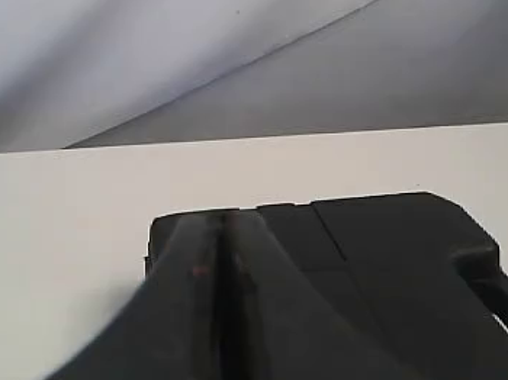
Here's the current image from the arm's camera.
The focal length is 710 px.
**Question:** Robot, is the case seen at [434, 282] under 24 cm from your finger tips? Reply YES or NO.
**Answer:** NO.

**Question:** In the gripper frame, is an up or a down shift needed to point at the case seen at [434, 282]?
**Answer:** Down.

